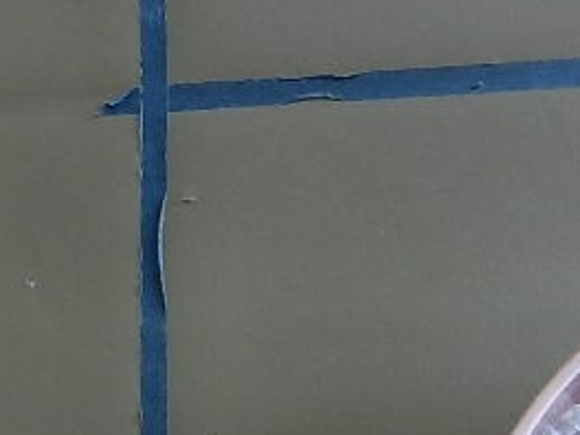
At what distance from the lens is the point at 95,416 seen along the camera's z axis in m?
0.355

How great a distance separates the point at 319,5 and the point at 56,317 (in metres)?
0.146

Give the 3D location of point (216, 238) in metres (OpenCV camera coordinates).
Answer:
(-0.026, 0.007, 0.358)

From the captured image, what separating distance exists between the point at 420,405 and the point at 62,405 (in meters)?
0.126

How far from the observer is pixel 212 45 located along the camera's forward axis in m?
0.367

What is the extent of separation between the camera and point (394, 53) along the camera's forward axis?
1.180 ft

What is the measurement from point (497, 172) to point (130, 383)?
0.147 metres

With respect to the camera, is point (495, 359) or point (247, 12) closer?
point (495, 359)

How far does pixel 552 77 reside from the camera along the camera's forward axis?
35.3 centimetres

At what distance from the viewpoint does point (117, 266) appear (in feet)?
1.183

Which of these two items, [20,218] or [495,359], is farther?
[20,218]

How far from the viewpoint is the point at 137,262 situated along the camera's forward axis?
1.181ft

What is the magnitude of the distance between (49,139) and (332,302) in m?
0.119

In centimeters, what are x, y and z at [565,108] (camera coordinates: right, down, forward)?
(9.3, -3.7, 35.1)

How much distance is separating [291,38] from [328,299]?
0.094 metres

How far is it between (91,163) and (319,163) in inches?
3.26

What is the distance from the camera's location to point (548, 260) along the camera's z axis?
1.133ft

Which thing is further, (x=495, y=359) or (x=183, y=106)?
(x=183, y=106)

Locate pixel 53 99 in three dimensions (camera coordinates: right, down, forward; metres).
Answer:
(-0.087, -0.043, 0.371)

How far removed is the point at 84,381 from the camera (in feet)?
1.170

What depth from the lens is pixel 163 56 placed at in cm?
36.9
